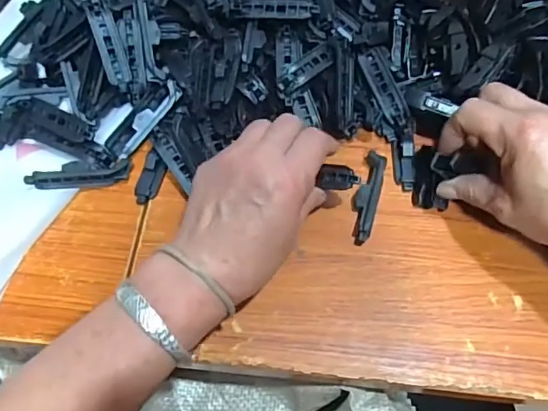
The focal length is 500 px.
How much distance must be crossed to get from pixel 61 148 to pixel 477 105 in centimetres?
31.4

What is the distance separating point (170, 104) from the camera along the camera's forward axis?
41.0cm

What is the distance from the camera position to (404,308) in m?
0.359

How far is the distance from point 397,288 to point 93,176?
246 mm

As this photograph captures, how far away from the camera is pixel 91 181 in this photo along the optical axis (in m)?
0.393

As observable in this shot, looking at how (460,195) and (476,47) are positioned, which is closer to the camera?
(460,195)

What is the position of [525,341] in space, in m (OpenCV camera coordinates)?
(0.172, 0.093, 0.347)

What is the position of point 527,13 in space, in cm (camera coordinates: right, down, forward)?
(20.1, -15.2, 39.2)

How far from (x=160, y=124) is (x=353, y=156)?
15.9 centimetres

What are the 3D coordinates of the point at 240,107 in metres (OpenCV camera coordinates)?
(-0.028, -0.080, 0.410)

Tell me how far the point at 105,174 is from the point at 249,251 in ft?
0.525

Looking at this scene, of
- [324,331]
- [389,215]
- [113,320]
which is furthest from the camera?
[389,215]

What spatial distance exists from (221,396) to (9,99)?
302 millimetres

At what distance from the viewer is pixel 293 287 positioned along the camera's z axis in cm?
36.5

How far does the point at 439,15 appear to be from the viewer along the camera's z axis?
0.415 metres

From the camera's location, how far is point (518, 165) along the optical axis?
0.301m

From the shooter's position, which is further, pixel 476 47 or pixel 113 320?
pixel 476 47

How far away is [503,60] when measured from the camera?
14.99 inches

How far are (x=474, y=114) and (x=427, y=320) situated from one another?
0.474ft

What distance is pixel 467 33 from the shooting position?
39.9 centimetres

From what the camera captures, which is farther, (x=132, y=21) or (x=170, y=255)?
(x=132, y=21)

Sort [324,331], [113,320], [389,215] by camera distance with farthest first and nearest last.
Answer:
[389,215] > [324,331] > [113,320]

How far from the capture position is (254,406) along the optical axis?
0.409 meters
